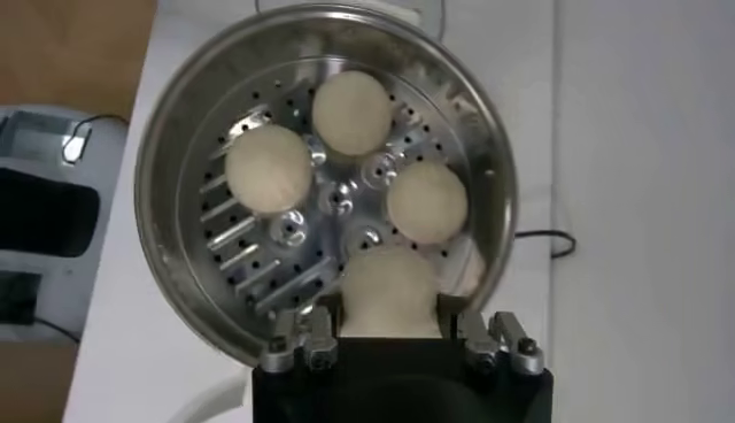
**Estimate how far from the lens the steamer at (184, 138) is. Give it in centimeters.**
32.1

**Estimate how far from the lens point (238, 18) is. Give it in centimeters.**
52.3

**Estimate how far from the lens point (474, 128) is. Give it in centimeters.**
33.5

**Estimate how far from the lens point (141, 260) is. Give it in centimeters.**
45.7

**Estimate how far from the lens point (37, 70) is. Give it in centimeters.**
115.4

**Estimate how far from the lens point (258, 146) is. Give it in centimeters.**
31.4

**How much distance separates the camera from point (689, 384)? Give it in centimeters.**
54.6

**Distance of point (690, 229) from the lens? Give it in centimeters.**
58.2

